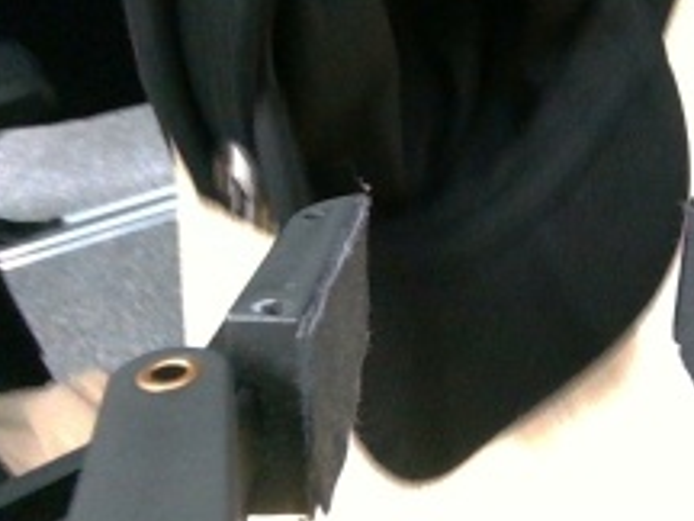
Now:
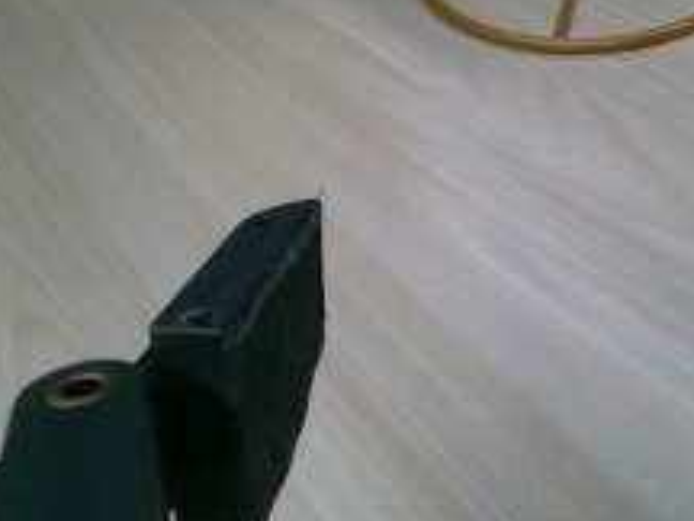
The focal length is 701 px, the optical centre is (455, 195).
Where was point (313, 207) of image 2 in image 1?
on the gripper
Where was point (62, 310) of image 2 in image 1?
out of view
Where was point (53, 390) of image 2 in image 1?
on the gripper
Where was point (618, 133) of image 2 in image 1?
out of view
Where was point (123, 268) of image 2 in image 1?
out of view
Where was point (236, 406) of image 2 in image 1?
on the gripper
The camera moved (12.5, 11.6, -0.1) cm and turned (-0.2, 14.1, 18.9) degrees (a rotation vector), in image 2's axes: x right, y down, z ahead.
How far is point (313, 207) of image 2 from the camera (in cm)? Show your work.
Match in image 1: it moves with the camera, so can't triangulate
Estimated depth ≈ 10.2 cm
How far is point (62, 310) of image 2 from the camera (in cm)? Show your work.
Match in image 1: out of view, so can't triangulate
Estimated depth ≈ 22.7 cm
